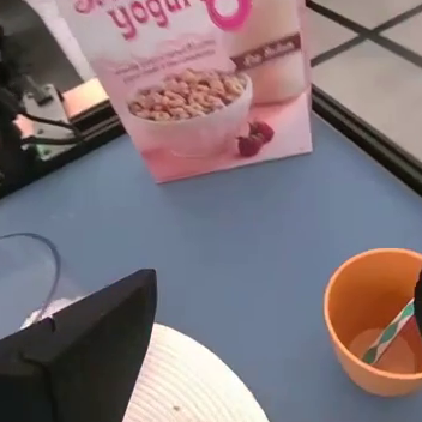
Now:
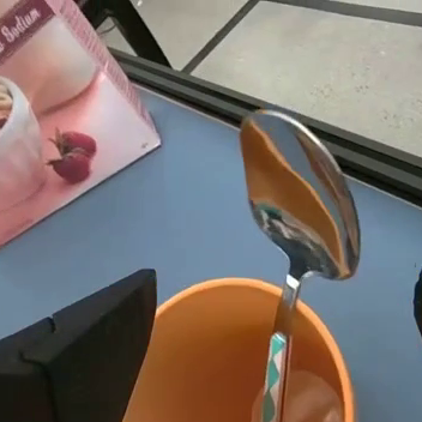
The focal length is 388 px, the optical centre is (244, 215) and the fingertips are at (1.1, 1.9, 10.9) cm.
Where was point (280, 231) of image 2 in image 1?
out of view
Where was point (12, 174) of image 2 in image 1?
[212, 136]
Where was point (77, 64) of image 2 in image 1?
[294, 81]
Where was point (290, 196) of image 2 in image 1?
out of view
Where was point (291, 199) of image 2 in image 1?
out of view
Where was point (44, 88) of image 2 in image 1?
[266, 89]
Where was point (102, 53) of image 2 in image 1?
[309, 81]
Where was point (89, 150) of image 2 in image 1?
[266, 138]
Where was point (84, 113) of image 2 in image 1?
[279, 113]
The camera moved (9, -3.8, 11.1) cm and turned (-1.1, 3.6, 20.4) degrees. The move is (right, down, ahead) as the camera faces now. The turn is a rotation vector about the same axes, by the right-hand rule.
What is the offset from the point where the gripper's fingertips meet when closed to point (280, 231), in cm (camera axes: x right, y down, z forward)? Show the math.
Match in image 1: out of view, so can't triangulate
Estimated depth ≈ 10.1 cm
Right of the camera = (x - centre x) · depth / focal length = (280 - 244) · 10.1 / 388 = 0.9 cm
Down from the camera = (y - centre y) · depth / focal length = (231 - 215) · 10.1 / 388 = 0.4 cm
From the fingertips = (right, down, depth) - fingertips = (0.9, 0.4, 10.1) - (1.1, 1.9, 10.9) = (-0.2, -1.5, -0.8) cm
Between the fingers? maybe
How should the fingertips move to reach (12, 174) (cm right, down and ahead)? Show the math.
Match in image 1: (212, 136)
Lens distortion: small
Without the rotation = (212, 136) rotated by (1.1, -3.6, -20.4) degrees = (160, 148)
Parallax in x = 160 - 12 = 148 px
Pixels from centre = 160 - 244 = -84 px
Depth = (focal length · move right - pixels from centre · move ahead) / parallax = (388 · 9 - (-84) · 11.1) / 148 = (3492 - (-932.4)) / 148 = 4424.4 / 148 = 29.9 cm
Right of the camera ≈ -18.1 cm
Down from the camera ≈ -3.2 cm
From the fingertips = (right, down, depth) - fingertips = (-18.1, -3.2, 29.9) - (1.1, 1.9, 10.9) = (-19.2, -5.1, 19.0) cm
Between the fingers? no
